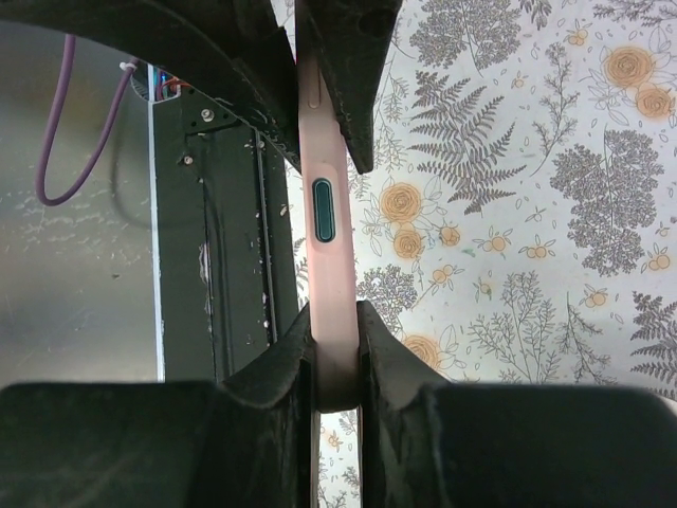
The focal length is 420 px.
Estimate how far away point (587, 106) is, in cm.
37.5
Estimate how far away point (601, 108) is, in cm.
37.3
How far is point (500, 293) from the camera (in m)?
0.371
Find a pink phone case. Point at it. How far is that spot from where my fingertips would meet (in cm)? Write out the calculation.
Where the fingertips would meet: at (337, 312), depth ≈ 14.9 cm
Pink phone case: at (323, 145), depth ≈ 11.7 cm
Forward = object depth - fingertip depth = 11.7 - 14.9 = -3.2 cm
Right of the fingertips ≈ -0.4 cm
Down from the fingertips ≈ -5.1 cm
Straight-line distance = √(forward² + right² + down²) = √((-3.2)² + (-0.4)² + (-5.1)²) = 6.0 cm
